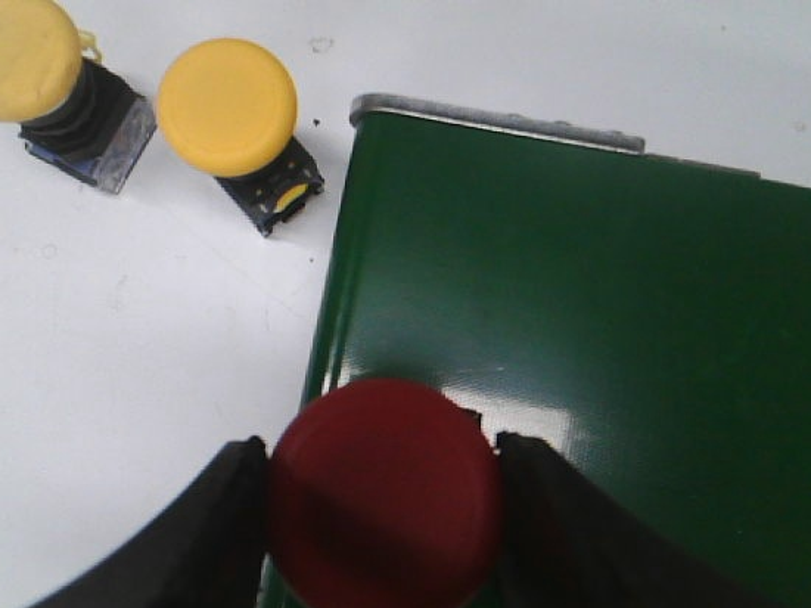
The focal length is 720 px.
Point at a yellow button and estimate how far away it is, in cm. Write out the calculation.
Pixel: (227, 92)
Endpoints: (158, 107), (295, 107)
Size in pixels = 295 - 158 = 137 px
True size ≈ 3.7 cm
Depth = focal length · true size / size in pixels = 720 · 3.7 / 137 = 19.4 cm
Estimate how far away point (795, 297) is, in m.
0.193
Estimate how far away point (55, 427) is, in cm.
25.9
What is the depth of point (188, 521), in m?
0.092
